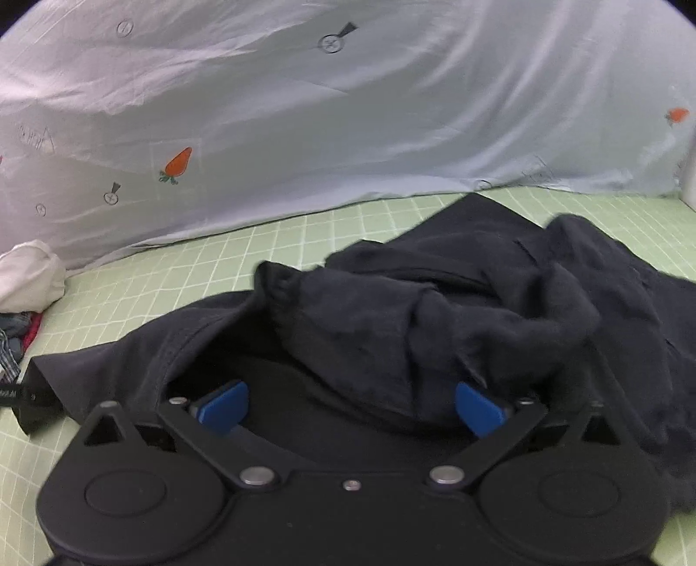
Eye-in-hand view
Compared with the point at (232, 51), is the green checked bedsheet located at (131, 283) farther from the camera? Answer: Yes.
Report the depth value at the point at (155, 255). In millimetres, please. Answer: 425 mm.
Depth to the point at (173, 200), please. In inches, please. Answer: 16.1 in.
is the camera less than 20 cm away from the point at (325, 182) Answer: No.
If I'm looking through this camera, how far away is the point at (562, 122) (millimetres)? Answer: 345 mm.
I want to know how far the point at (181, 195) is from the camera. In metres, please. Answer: 0.407 m.
